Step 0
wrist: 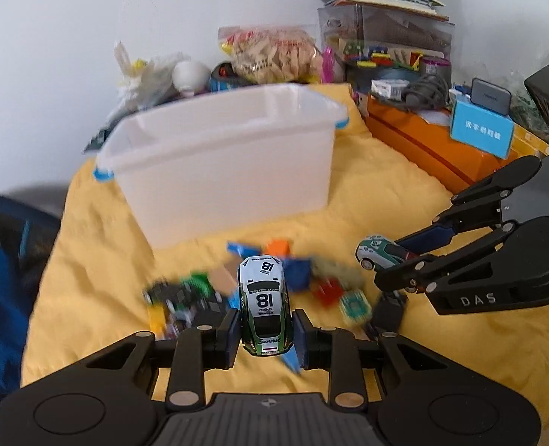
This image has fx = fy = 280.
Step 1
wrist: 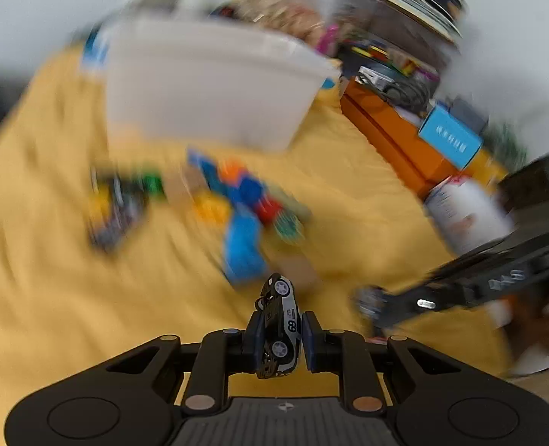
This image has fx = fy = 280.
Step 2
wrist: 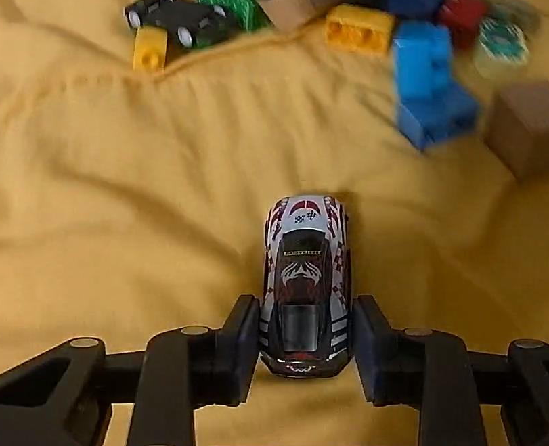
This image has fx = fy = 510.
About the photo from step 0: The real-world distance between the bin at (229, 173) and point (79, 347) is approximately 0.24 metres.
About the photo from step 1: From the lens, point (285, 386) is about 0.17 metres away.
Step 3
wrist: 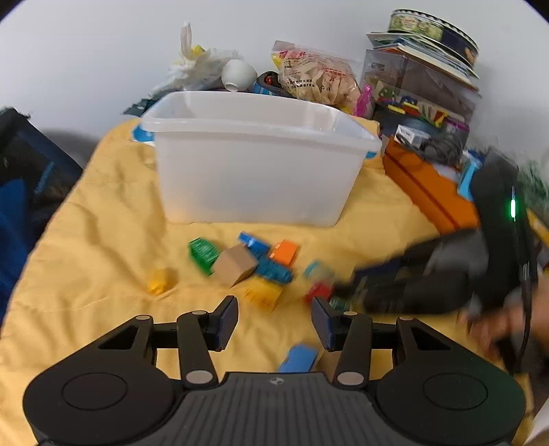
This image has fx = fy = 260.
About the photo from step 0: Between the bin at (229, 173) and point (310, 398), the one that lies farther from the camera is the bin at (229, 173).
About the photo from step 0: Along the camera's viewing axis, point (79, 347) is 0.21 metres out.
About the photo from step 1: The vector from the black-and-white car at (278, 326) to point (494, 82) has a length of 0.77 metres.
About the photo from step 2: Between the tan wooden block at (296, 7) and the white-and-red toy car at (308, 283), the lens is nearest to the white-and-red toy car.
